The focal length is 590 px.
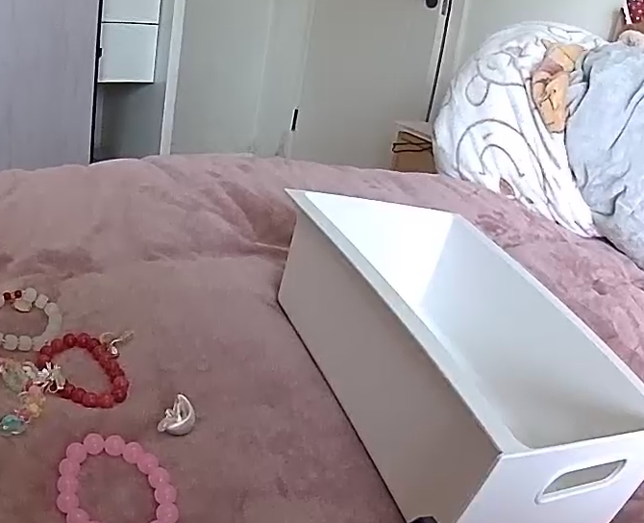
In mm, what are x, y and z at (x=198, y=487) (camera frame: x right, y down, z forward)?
(-64, 123, 299)

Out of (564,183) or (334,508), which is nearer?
(334,508)

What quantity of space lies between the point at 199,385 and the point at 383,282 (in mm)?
136

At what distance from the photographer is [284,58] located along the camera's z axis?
2.662 metres

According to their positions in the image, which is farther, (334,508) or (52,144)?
(52,144)

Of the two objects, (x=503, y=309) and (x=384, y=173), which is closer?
(x=503, y=309)

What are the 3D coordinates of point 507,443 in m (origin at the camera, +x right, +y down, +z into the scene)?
(0.087, 0.077, 0.251)

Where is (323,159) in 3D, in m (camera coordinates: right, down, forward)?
(0.019, -0.461, 2.662)

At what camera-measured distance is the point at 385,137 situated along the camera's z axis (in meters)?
2.312

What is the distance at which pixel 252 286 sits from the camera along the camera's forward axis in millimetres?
503

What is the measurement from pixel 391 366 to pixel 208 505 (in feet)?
0.433

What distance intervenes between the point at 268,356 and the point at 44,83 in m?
1.499

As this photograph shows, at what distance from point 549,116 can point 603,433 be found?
714 millimetres

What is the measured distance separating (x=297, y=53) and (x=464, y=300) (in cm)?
236.5

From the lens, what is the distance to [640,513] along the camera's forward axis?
37.0 cm

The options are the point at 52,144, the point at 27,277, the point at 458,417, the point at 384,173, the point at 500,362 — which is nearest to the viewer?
the point at 458,417

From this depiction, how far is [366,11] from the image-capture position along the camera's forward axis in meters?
2.274

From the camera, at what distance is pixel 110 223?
52.7cm

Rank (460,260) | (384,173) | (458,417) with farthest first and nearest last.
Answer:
1. (384,173)
2. (460,260)
3. (458,417)

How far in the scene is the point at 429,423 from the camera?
303 millimetres

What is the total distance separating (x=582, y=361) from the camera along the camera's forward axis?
1.312 ft

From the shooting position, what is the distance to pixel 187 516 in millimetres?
279

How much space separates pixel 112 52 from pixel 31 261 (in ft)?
4.840
